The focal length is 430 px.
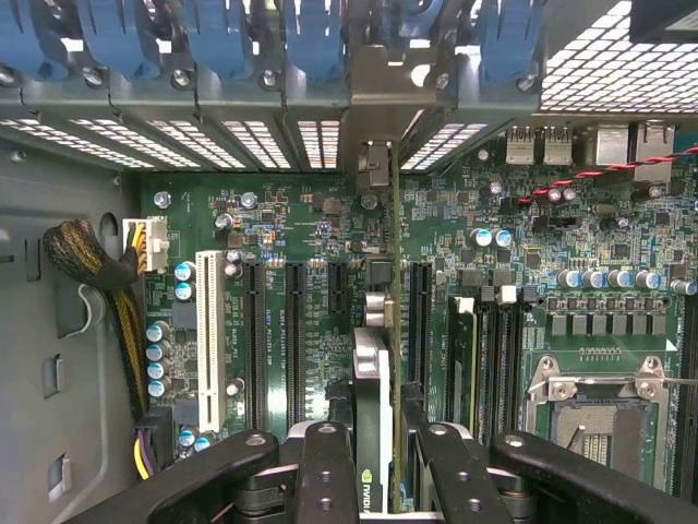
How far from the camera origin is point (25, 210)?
0.14 metres

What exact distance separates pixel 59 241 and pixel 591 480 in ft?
0.53

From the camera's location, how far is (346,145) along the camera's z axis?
0.14 meters

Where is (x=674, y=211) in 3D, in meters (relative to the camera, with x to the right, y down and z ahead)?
(0.166, -0.029, 0.216)

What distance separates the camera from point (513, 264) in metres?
0.21

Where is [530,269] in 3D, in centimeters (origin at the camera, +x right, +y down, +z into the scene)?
(9.2, 0.1, 21.5)

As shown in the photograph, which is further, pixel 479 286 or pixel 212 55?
pixel 479 286

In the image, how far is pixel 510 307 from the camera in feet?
0.68

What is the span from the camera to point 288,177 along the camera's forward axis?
0.21 meters

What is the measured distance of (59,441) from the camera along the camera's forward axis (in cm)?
15.7

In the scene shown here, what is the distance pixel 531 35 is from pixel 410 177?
12.4cm

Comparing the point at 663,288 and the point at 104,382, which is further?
the point at 663,288

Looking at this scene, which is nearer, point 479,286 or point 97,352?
point 97,352

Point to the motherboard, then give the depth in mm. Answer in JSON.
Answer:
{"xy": [274, 218], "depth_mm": 210}

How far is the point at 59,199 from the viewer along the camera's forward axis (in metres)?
0.16

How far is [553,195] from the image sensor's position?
203 millimetres

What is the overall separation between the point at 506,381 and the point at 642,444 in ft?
0.27

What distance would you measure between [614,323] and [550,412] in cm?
5.5

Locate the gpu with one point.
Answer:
(371, 366)

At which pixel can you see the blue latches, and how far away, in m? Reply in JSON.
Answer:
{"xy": [219, 45], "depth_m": 0.087}
